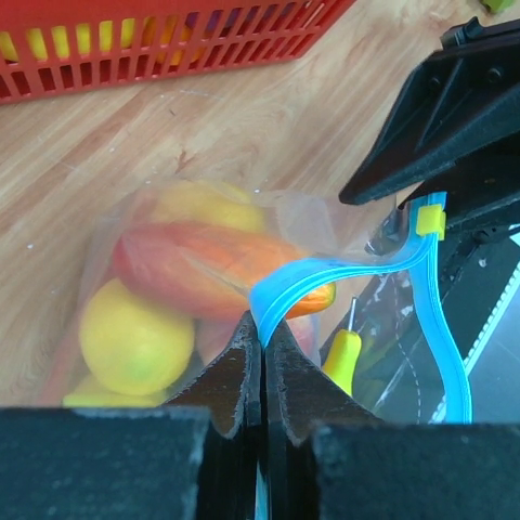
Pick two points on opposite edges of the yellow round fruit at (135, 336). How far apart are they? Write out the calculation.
Physical size ≈ 5.2 cm
Edge pixels: (108, 389), (153, 303)
Size in the image = √((153 - 108)² + (389 - 303)²) = 97 px
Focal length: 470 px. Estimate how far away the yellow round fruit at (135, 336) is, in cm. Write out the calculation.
Depth = focal length × physical size / size in the image = 470 × 5.2 / 97 = 25.2 cm
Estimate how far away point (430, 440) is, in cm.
3.3
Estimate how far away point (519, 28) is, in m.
0.189
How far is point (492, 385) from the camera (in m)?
0.470
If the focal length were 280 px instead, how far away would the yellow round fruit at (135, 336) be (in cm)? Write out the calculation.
Depth = focal length × physical size / size in the image = 280 × 5.2 / 97 = 15.0 cm
